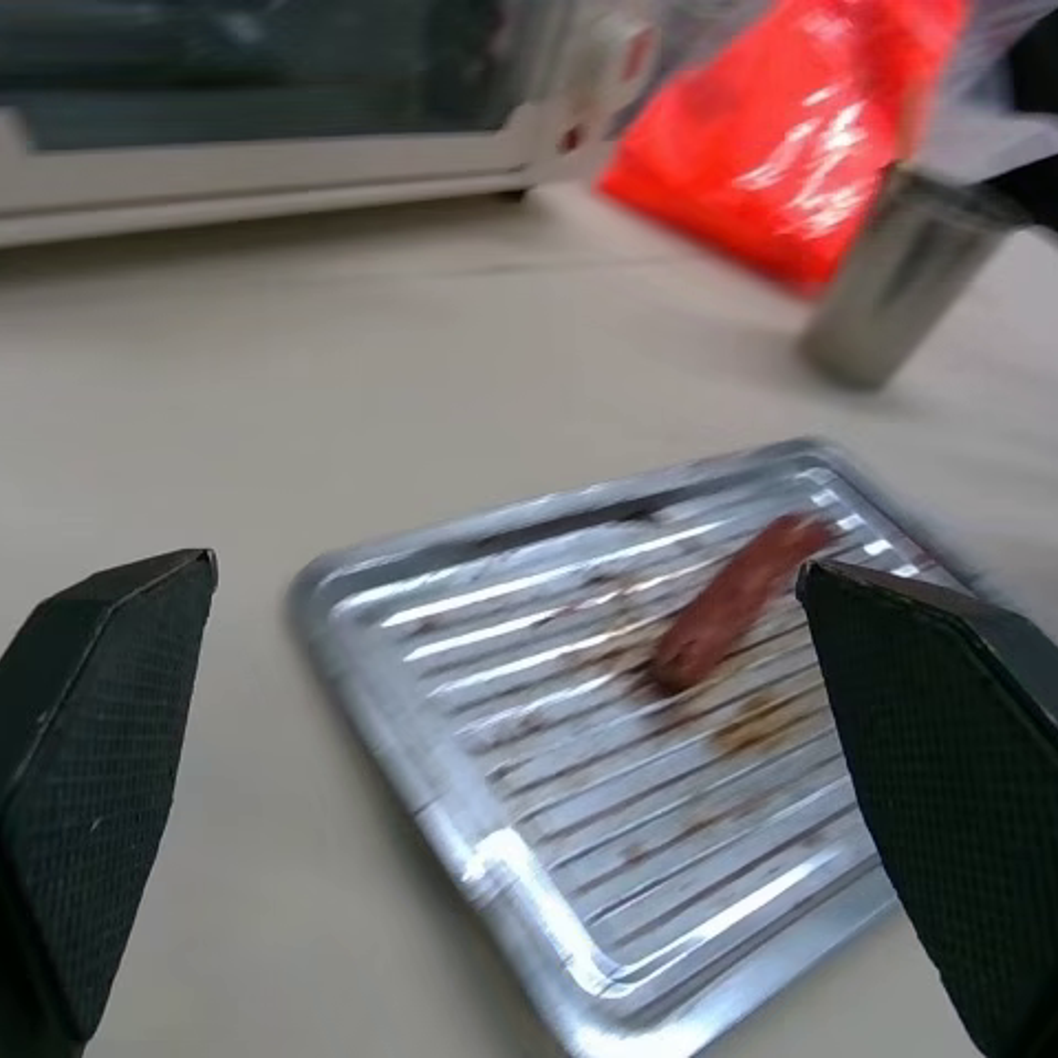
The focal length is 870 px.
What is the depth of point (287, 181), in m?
0.32
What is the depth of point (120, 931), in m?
0.07
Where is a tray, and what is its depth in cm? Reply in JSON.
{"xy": [662, 854], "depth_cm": 19.8}
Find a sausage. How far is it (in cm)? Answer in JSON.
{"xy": [721, 616], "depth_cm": 24.5}
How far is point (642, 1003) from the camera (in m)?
0.17
